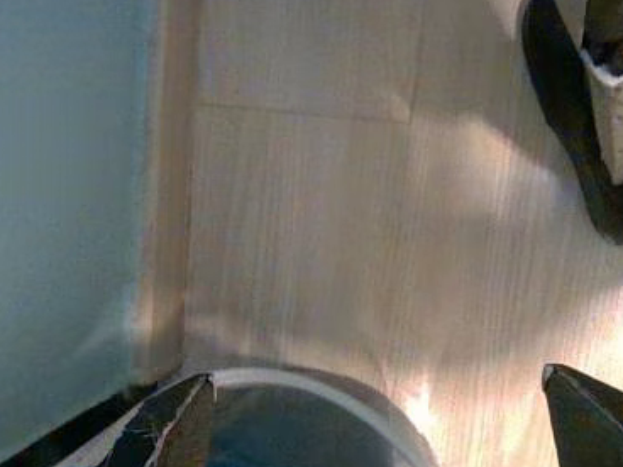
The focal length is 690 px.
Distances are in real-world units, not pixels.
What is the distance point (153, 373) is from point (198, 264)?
98 mm

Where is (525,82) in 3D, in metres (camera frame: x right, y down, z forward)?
(0.160, -0.113, 0.516)

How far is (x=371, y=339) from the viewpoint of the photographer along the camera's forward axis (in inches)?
21.73

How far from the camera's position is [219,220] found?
1.900 ft

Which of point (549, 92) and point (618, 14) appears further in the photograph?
point (549, 92)

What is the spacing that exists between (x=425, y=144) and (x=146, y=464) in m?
0.477

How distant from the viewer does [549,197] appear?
516mm

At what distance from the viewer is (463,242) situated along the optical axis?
0.533 meters

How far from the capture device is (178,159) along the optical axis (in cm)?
55.1

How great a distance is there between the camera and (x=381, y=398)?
552 millimetres

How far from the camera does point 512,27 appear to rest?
51.8 cm

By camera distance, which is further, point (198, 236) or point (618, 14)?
point (198, 236)

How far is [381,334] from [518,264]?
120 millimetres

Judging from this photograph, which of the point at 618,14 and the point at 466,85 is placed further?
the point at 466,85

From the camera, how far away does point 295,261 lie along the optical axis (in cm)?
56.6

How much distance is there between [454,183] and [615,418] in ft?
1.486

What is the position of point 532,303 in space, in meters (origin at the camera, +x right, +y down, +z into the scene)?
(0.170, 0.054, 0.521)

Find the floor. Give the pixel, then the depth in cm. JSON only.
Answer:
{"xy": [371, 134], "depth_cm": 54.7}
